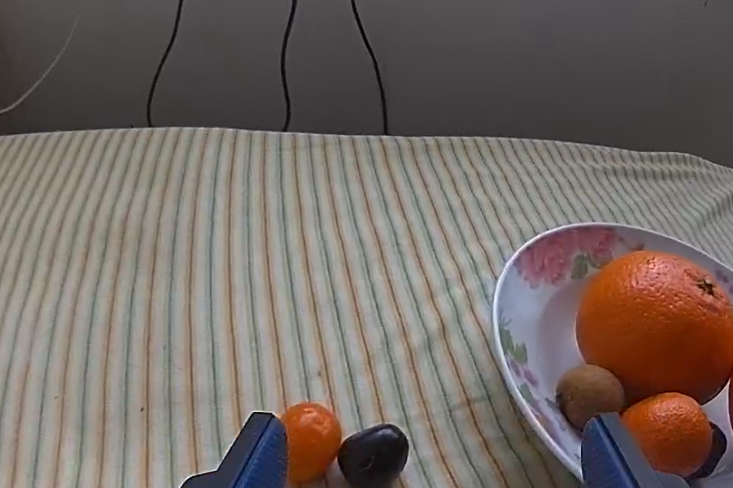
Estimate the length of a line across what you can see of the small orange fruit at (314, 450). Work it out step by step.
Actual span ≈ 2.7 cm
Endpoints: (309, 401), (318, 478)
Span in pixels = √((318 - 309)² + (478 - 401)²) = 78 px
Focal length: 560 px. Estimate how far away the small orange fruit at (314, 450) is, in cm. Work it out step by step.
Distance = focal length · actual span / span in pixels = 560 · 2.7 / 78 = 19.4 cm
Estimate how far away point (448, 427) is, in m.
0.22
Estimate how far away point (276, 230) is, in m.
0.28
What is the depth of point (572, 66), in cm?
54.6
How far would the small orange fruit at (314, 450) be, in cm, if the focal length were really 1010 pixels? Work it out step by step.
Distance = focal length · actual span / span in pixels = 1010 · 2.7 / 78 = 35.0 cm
